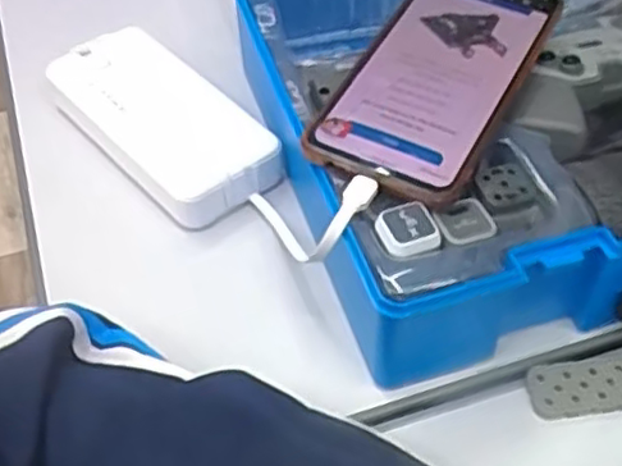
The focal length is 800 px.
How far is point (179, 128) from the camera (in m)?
0.435
